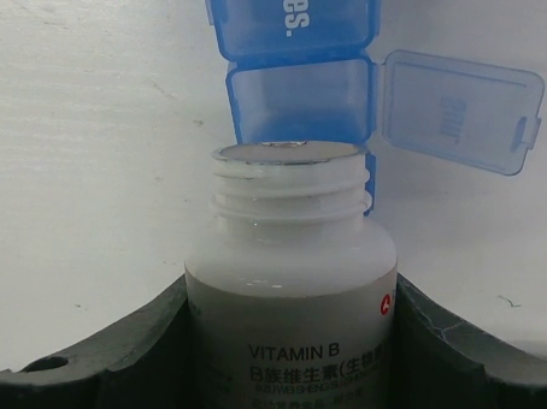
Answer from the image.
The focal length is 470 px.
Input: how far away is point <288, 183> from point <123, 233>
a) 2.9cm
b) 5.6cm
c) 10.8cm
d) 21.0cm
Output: c
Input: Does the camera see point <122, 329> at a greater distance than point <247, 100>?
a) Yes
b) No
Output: b
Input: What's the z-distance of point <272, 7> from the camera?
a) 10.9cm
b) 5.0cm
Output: a
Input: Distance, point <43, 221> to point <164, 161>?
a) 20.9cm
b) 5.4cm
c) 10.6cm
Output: b
